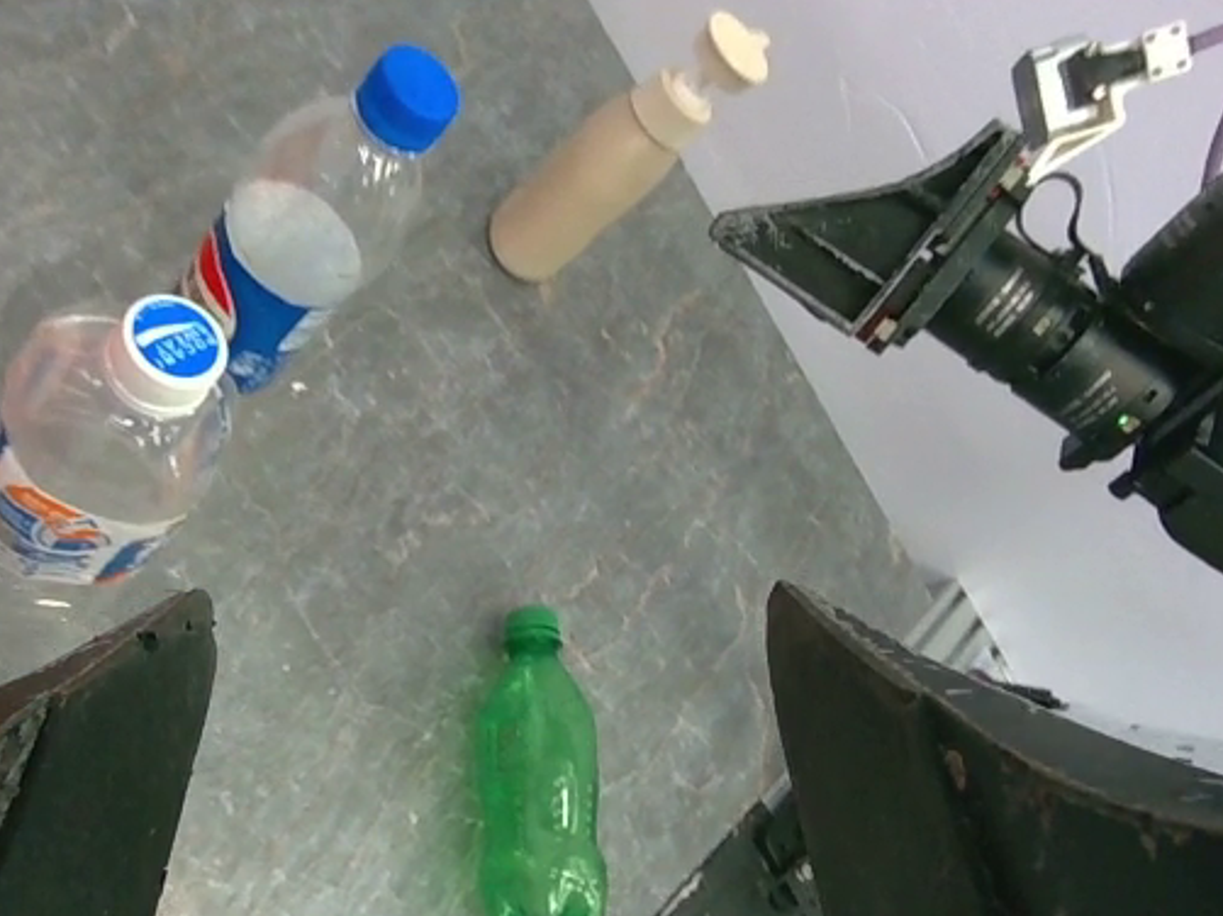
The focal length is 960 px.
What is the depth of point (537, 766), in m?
0.463
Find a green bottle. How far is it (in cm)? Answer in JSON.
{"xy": [542, 866], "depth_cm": 43.9}
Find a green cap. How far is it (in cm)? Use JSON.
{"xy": [529, 622], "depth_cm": 51.0}
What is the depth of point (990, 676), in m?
0.844
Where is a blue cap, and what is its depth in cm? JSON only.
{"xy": [405, 98], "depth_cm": 29.9}
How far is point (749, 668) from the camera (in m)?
0.658
